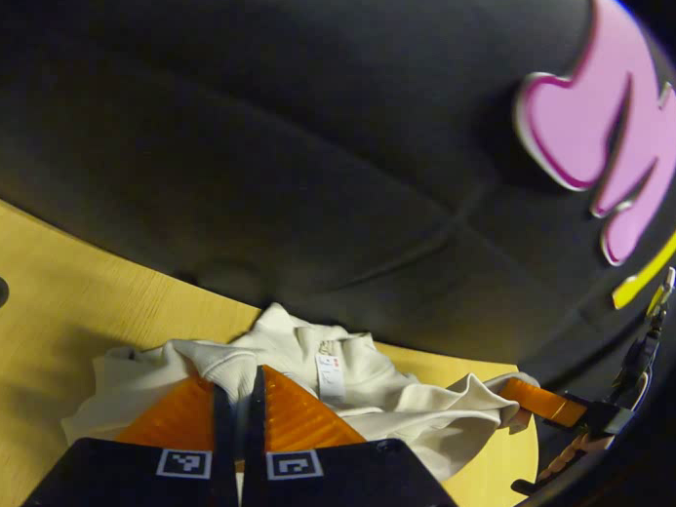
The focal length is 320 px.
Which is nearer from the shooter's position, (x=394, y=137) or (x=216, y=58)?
(x=216, y=58)

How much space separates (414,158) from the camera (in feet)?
0.563

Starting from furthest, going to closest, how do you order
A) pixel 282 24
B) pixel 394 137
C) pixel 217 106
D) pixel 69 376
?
1. pixel 69 376
2. pixel 394 137
3. pixel 217 106
4. pixel 282 24

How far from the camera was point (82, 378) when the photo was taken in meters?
0.201

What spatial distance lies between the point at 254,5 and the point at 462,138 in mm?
136

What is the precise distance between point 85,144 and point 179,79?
97 mm

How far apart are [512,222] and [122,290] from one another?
393 millimetres

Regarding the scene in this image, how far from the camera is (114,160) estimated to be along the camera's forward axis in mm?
158

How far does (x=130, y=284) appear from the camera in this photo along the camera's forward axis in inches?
11.70

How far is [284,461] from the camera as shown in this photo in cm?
6.3

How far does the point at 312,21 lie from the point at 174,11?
6.5cm

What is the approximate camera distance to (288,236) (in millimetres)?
226

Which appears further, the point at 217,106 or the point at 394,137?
the point at 394,137

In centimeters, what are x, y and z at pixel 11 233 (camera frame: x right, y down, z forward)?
(-38.2, -2.0, 21.7)

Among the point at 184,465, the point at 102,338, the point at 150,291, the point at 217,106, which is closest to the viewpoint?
the point at 184,465

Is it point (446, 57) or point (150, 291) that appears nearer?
point (446, 57)

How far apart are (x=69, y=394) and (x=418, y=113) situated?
14.66 inches

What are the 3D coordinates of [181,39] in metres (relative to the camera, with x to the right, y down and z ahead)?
(-0.063, -0.114, 0.099)

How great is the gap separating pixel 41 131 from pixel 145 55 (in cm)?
11.8

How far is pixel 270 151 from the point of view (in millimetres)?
161

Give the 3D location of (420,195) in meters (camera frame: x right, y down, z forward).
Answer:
(0.055, -0.040, 0.194)

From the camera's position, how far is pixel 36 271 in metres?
0.225

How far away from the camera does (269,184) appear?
0.182 metres
